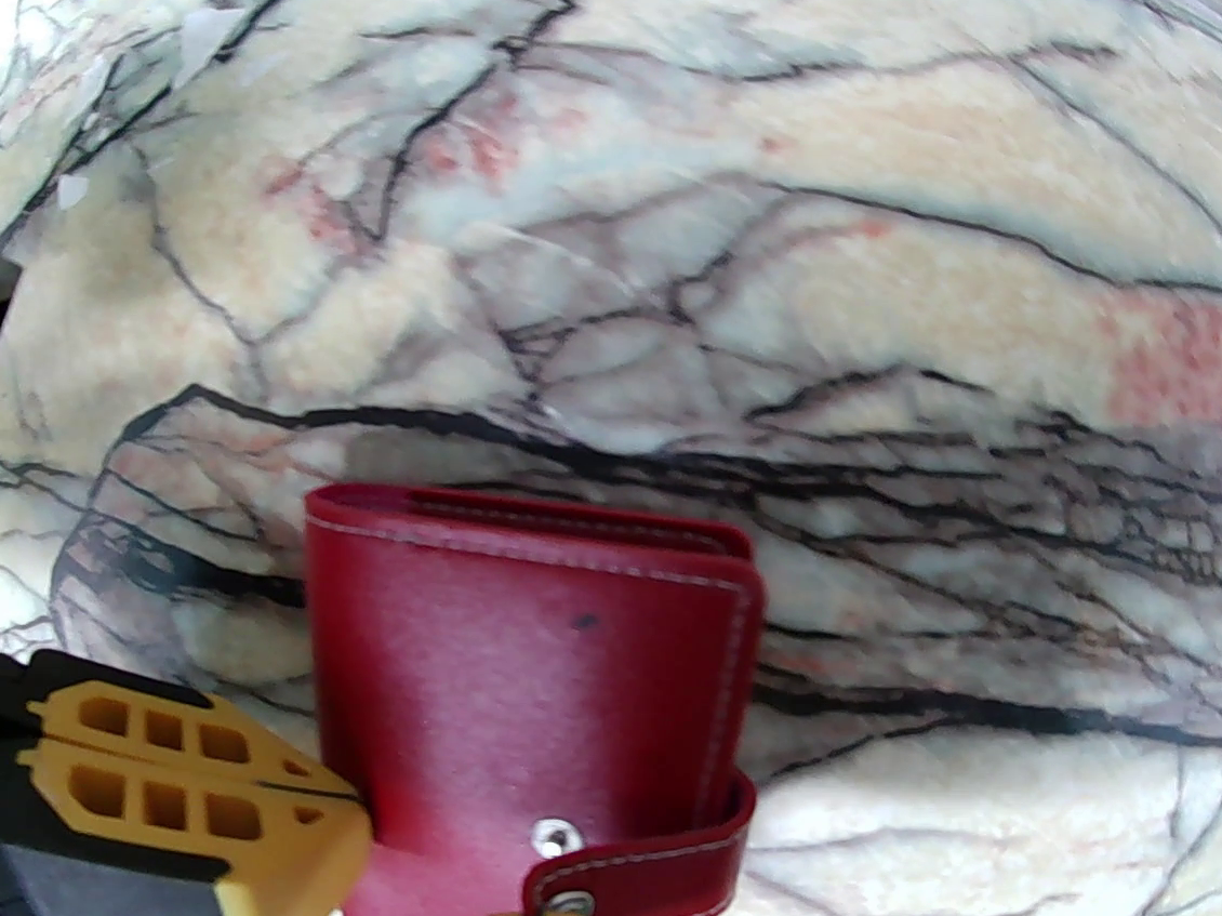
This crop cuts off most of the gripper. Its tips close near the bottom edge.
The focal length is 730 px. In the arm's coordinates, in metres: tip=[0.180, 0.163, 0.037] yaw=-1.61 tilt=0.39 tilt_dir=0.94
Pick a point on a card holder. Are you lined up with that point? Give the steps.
Card holder: pixel (535, 674)
Going straight down, the gripper lands at: (558, 881)
Offset right in the image ≈ -0.010 m
Offset up in the image ≈ 0.022 m
Image right, in the arm's axes = (cos(yaw), sin(yaw)) = (cos(-1.61), sin(-1.61)) = (-0.039, -0.999)
Image up, in the arm's axes = (-sin(yaw), cos(yaw)) = (0.999, -0.039)
Move = offset right × image right + offset up × image up = -0.010 × (-0.039, -0.999) + 0.022 × (0.999, -0.039) = (0.022, 0.009) m
Goal = tip + move = (0.180, 0.163) + (0.022, 0.009) = (0.202, 0.172) m
Length of the move = √(0.022² + 0.009²) = 0.024 m
Lined up (within 0.02 m)? 0.024 ≥ 0.02, so no
